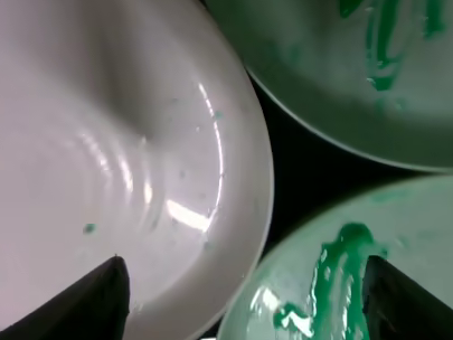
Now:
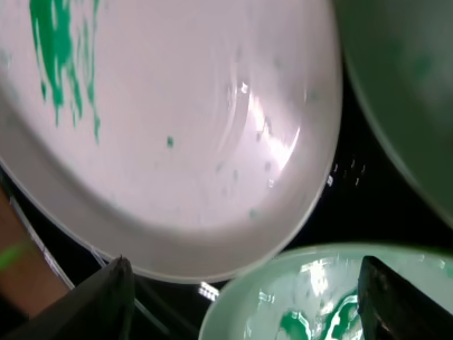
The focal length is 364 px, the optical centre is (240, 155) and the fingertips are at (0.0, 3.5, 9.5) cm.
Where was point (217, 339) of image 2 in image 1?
out of view
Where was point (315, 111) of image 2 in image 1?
[226, 124]
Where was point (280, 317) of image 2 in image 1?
[271, 318]
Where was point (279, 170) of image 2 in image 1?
[217, 192]
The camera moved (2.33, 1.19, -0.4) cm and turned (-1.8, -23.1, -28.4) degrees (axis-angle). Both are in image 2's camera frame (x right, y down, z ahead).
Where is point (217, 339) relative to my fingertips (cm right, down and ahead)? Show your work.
Same point in image 1: out of view, so can't triangulate
Estimated depth: about 17.4 cm
Right of the camera = (x - centre x) * depth / focal length = (217 - 240) * 17.4 / 364 = -1.1 cm
Down from the camera = (y - centre y) * depth / focal length = (339 - 155) * 17.4 / 364 = 8.8 cm
From the fingertips = (right, down, depth) - fingertips = (-1.1, 8.8, 17.4) - (0.0, 3.5, 9.5) = (-1.1, 5.3, 7.9) cm
Between the fingers? no
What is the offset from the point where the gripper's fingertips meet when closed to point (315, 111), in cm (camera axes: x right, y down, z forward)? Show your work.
Same point in image 1: (226, 124)
Lens distortion: small
Without the rotation = (226, 124) rotated by (1.8, 23.1, 28.4) degrees = (394, 145)
Shift in x = 394 - 315 = 79 px
Pixels from centre = 394 - 240 = 154 px
Depth = (focal length * move right - pixels from centre * move ahead) / shift = (364 * 2.33 - 154 * (-0.4)) / 79 = (848.12 - (-61.6)) / 79 = 909.72 / 79 = 11.5 cm
Right of the camera = (x - centre x) * depth / focal length = (315 - 240) * 11.5 / 364 = 2.4 cm
Down from the camera = (y - centre y) * depth / focal length = (111 - 155) * 11.5 / 364 = -1.4 cm
From the fingertips = (right, down, depth) - fingertips = (2.4, -1.4, 11.5) - (0.0, 3.5, 9.5) = (2.4, -4.9, 2.0) cm
Between the fingers? no
